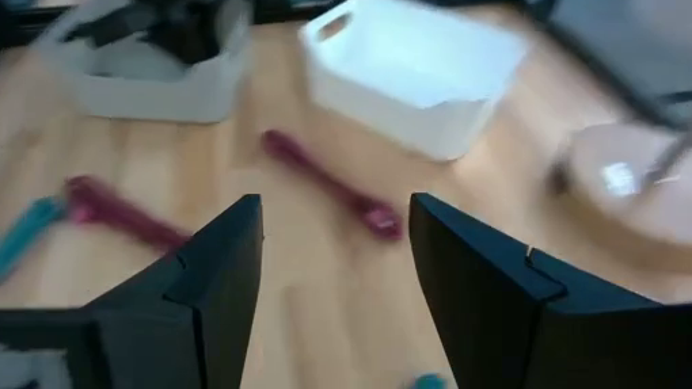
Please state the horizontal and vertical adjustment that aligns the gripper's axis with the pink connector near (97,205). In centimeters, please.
18.6 left, 12.4 down
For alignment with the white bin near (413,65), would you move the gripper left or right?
right
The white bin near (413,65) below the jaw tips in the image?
no
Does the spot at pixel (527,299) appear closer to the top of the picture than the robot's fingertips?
no
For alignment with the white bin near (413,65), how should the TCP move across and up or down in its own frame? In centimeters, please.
11.7 right, 4.3 down
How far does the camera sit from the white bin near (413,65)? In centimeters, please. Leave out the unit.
52.2
